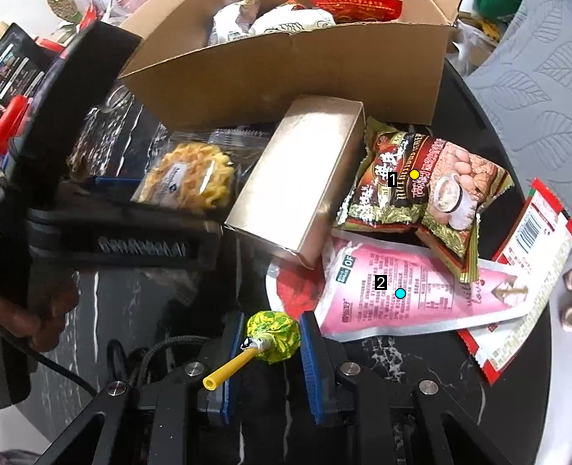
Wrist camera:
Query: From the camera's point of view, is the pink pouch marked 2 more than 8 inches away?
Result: No
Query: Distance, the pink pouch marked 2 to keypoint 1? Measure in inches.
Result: 2.4 inches
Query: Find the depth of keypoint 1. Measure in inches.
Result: 4.6 inches
